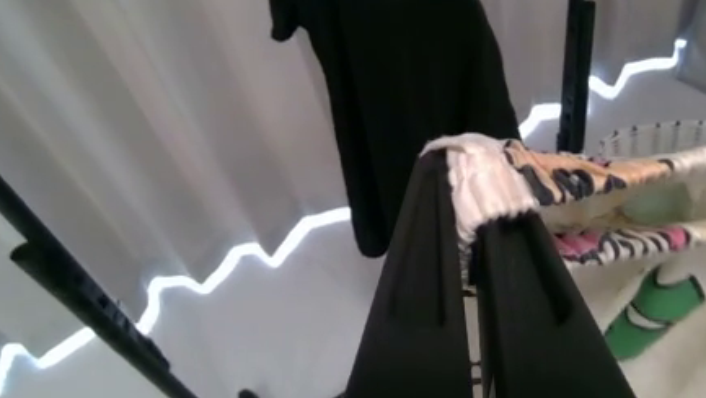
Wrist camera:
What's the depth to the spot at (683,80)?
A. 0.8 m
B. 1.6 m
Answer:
B. 1.6 m
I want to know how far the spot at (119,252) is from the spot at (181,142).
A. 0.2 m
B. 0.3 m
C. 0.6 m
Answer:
B. 0.3 m
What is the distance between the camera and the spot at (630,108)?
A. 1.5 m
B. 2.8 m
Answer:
A. 1.5 m
